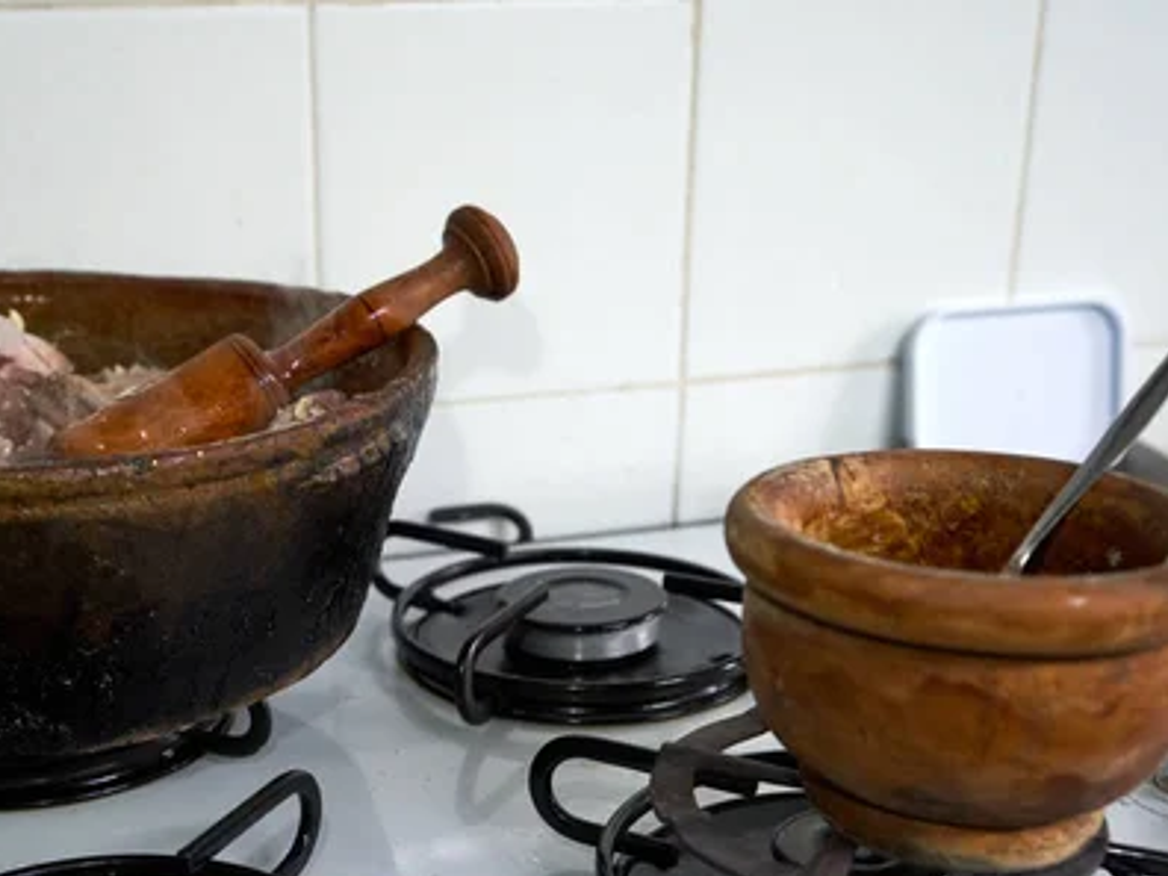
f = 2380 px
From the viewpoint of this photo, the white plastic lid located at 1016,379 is 115.9 cm away.
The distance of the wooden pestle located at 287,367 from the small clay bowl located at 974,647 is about 29.3 cm.
